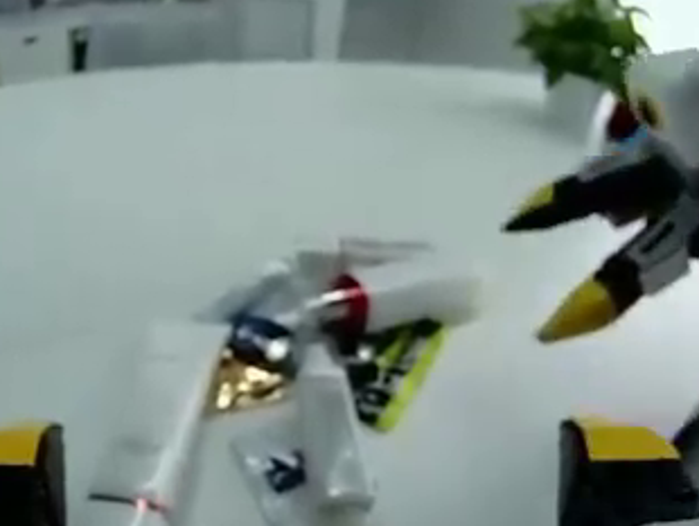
Input: How much greater is the camera distance to the potted plant at [585, 41] than to the long white tube at [152, 448]? Give it in centimetres.
Output: 67 cm
Input: What's the z-distance of the white table at [93, 177] from the camera? Give it in centimetres.
Output: 50 cm
Input: Of the two, pixel [222, 448] and pixel [531, 123], which is closest to the camera?
Output: Pixel [222, 448]
Input: What depth would a depth sensor at the camera report for pixel [488, 249]? Give it in centimetres.
Output: 49 cm
Input: Camera distance of pixel [246, 77]? Give it in centimetres.
Output: 99 cm
Input: Estimate the true distance between pixel [260, 448] and the long white tube at [152, 448]. Give it in centimetres.
Output: 7 cm
Input: Who's closer to the camera, pixel [292, 348] or pixel [77, 380]?
Output: Pixel [77, 380]
Input: At what distance from the camera does pixel [260, 448] appear? Give it in centimetres.
Output: 26 cm
